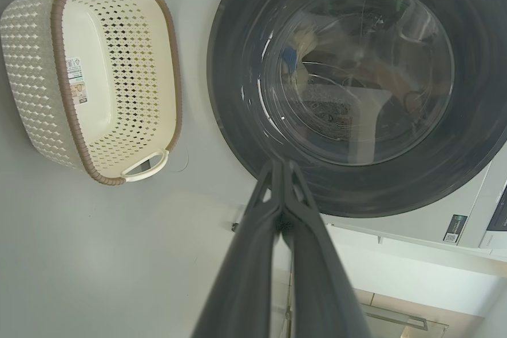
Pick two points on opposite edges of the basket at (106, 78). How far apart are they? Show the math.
Real size ≈ 24.2 cm
Opposite edges: (15, 99), (177, 62)
Size in the image = √((177 - 15)² + (99 - 62)²) = 166 px
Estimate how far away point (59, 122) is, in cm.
32.2
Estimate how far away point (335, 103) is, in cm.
50.8
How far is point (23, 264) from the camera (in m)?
0.425
